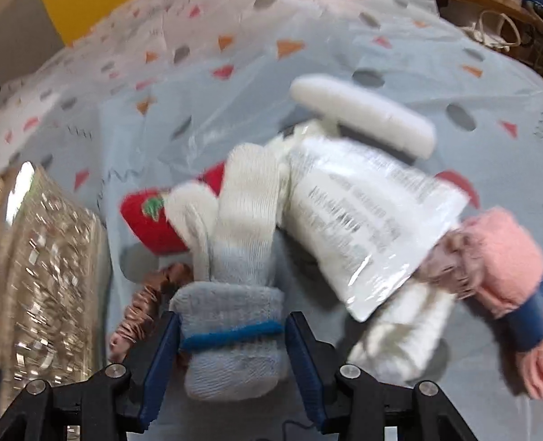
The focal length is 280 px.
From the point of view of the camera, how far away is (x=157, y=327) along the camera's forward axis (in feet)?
0.309

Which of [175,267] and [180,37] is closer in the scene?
[175,267]

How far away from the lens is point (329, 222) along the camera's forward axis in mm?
123

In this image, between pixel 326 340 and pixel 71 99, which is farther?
pixel 71 99

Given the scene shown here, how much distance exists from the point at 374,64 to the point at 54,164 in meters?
0.380

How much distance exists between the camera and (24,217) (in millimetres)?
101

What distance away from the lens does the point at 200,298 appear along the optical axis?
108mm

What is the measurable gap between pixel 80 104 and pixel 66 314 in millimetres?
384

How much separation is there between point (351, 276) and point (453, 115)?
0.197 meters

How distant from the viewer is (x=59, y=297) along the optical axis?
0.112m

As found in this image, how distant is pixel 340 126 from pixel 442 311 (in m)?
0.129

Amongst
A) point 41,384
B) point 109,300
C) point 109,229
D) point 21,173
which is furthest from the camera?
point 109,229

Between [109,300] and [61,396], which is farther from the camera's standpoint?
[109,300]

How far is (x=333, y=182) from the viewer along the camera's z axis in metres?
0.132

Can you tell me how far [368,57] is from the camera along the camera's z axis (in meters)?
0.240

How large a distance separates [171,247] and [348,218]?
104 millimetres

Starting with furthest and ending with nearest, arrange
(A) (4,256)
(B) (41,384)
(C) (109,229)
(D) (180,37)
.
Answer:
(D) (180,37), (C) (109,229), (A) (4,256), (B) (41,384)

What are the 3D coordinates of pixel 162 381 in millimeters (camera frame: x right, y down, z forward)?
(-35, 53, 75)

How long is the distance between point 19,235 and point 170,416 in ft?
0.427

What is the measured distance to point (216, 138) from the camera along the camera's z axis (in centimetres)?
21.4

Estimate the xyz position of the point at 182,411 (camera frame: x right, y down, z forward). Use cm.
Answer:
(-4.6, 10.6, 12.1)

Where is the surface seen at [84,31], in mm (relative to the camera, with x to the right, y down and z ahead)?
(-528, -599, 549)

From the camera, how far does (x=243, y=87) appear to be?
228mm
